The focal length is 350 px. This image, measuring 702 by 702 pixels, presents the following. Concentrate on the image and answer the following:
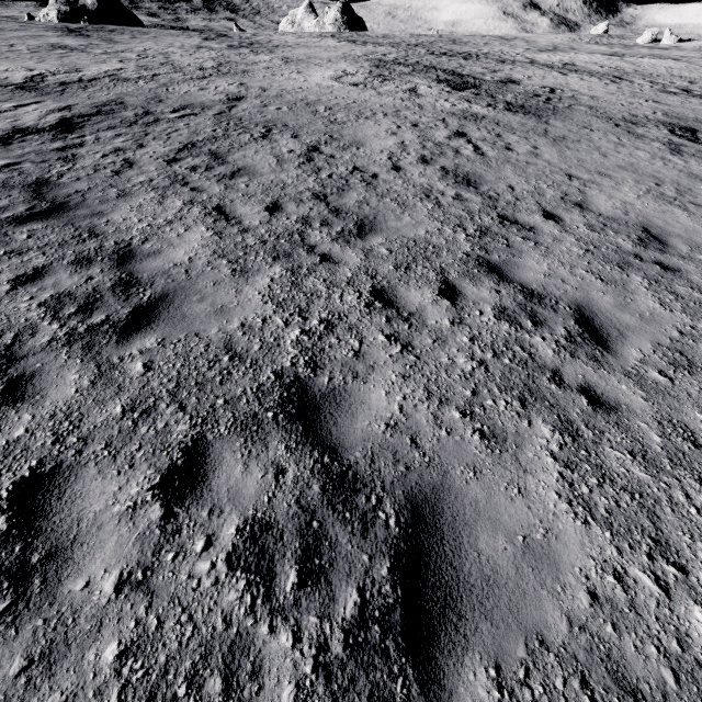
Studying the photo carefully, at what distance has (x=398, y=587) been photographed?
236cm

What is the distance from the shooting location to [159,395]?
3404 millimetres

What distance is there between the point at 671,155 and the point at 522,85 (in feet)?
52.7

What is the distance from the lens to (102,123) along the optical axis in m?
11.5

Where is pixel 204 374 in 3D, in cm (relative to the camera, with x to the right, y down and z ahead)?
(-153, 25, 367)

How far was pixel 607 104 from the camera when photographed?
1869cm

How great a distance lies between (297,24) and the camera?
7919 cm

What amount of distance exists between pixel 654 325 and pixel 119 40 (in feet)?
171

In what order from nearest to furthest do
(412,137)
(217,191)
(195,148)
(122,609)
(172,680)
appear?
(172,680), (122,609), (217,191), (195,148), (412,137)

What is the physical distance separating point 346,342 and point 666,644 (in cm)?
348

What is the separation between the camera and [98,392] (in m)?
3.37

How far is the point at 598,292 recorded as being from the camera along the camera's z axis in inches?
212

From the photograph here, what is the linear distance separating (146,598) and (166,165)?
31.6ft

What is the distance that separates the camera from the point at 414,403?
3.60 meters

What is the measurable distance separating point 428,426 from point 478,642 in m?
1.63

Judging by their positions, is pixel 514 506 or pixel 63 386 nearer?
pixel 514 506

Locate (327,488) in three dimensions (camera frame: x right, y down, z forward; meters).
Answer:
(-0.19, 1.11, 2.84)

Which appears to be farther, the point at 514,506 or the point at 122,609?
the point at 514,506

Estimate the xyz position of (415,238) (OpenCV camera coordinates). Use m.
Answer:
(1.18, -2.07, 6.46)

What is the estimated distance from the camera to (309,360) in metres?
3.97

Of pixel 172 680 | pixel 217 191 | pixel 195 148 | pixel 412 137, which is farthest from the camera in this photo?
pixel 412 137

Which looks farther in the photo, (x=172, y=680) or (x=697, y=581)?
(x=697, y=581)

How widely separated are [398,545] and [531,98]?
2456cm
